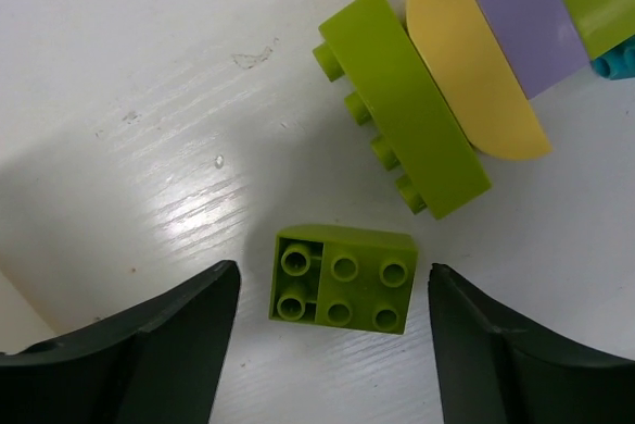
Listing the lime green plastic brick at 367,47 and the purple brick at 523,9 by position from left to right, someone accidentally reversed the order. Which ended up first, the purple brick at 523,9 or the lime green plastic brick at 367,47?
The purple brick

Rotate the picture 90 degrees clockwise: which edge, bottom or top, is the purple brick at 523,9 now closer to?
Bottom

